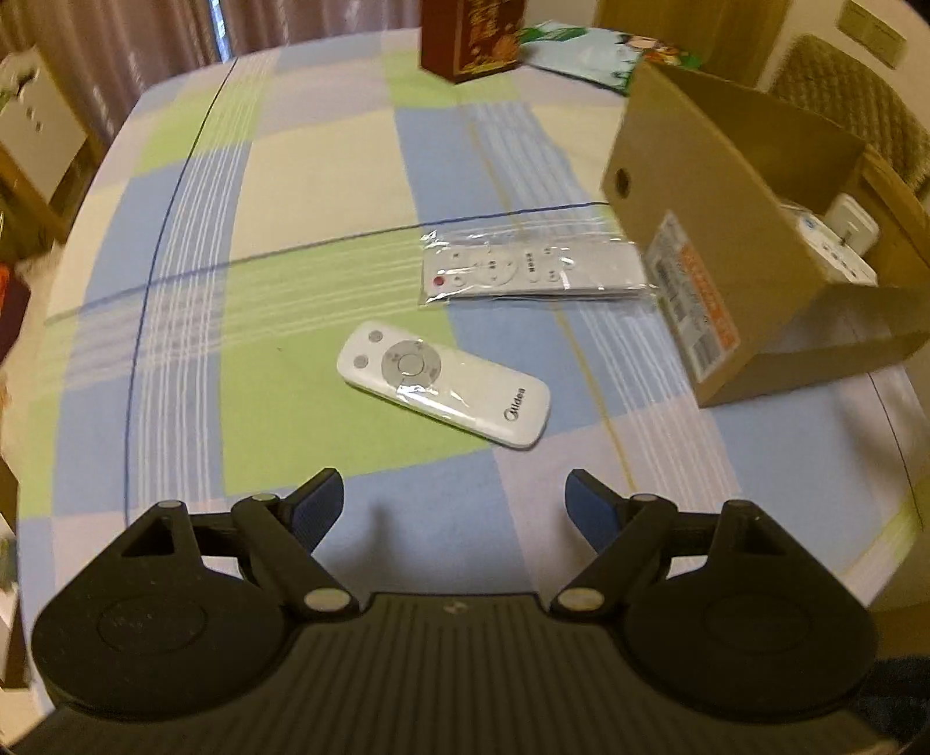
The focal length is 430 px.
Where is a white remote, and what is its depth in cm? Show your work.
Pixel: (489, 399)
Endpoints: (344, 344), (545, 421)
Apparent span = √((545 - 344)² + (421 - 344)²) = 215 px
Real span ≈ 11.6 cm
Depth = focal length × real span / apparent span = 430 × 11.6 / 215 = 23.2 cm
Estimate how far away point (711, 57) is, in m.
0.626
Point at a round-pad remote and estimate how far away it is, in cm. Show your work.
Pixel: (411, 363)
Endpoints: (381, 364), (440, 364)
Apparent span = 440 - 381 = 59 px
Real span ≈ 3.2 cm
Depth = focal length × real span / apparent span = 430 × 3.2 / 59 = 23.3 cm
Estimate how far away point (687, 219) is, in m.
0.228
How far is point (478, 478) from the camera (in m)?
0.217
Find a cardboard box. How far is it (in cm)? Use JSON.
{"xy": [466, 38], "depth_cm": 36.2}
